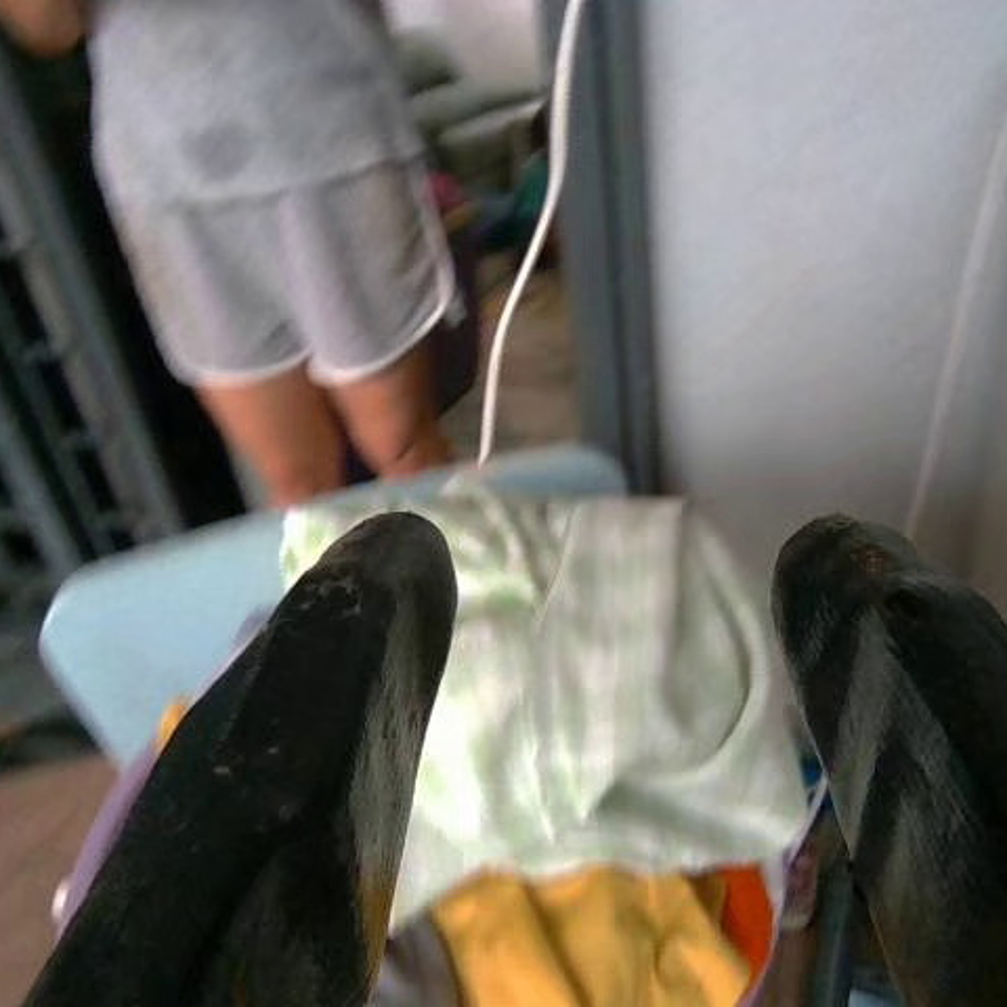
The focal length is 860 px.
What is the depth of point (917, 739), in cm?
6.9
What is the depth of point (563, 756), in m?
0.287
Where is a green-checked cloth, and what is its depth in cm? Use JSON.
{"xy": [611, 729], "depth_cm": 29.1}
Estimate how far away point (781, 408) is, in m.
0.841
